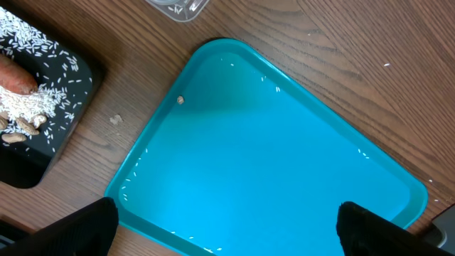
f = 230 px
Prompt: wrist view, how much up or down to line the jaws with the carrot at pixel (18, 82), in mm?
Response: up 7 mm

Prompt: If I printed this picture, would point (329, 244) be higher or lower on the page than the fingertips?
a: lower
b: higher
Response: a

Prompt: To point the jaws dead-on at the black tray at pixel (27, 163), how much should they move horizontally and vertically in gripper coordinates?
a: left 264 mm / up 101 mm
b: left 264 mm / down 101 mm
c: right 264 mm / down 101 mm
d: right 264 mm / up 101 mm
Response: b

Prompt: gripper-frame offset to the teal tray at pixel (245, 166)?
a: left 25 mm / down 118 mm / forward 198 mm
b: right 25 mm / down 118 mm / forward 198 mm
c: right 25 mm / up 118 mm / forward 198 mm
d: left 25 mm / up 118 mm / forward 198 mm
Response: b

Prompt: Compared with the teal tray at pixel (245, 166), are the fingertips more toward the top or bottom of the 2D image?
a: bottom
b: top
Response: a

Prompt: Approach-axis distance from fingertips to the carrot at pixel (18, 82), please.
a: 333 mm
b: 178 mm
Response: b

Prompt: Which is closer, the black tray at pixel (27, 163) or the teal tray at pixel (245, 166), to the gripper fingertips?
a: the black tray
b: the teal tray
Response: b

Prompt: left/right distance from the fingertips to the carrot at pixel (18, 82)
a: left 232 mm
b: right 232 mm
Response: a

